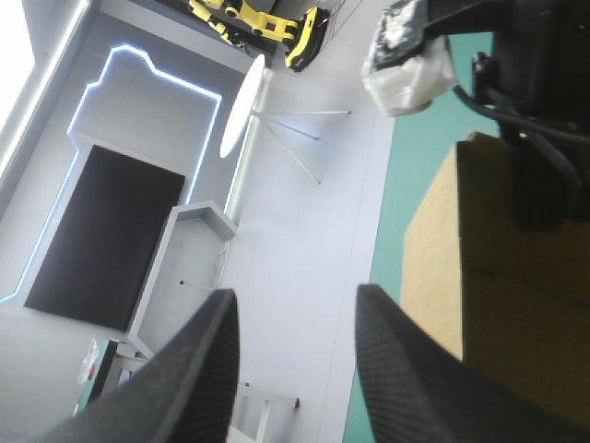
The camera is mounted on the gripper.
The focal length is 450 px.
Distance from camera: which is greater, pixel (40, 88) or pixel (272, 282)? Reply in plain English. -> The more distant is pixel (40, 88).
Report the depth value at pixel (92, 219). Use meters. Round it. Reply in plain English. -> Depth: 4.9 m.
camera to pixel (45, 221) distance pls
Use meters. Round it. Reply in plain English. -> That's 4.9 m.
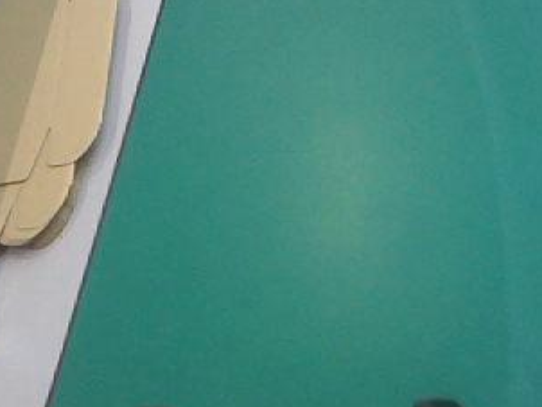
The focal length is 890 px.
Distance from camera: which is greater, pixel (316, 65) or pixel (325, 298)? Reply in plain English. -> The more distant is pixel (316, 65).
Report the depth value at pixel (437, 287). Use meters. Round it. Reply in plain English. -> Depth: 0.3 m.
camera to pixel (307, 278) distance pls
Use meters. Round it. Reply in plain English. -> That's 0.4 m.
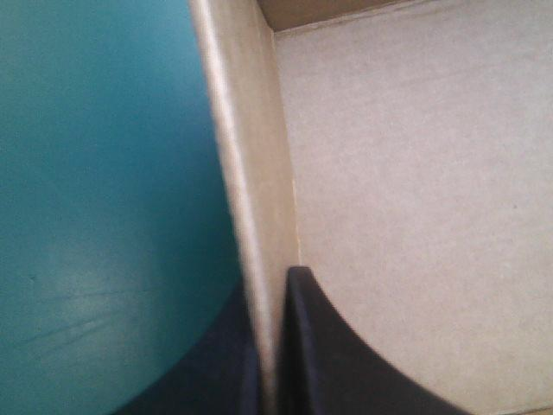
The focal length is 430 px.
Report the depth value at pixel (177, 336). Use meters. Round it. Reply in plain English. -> Depth: 0.2 m.
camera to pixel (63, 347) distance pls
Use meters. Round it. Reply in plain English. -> That's 0.2 m.
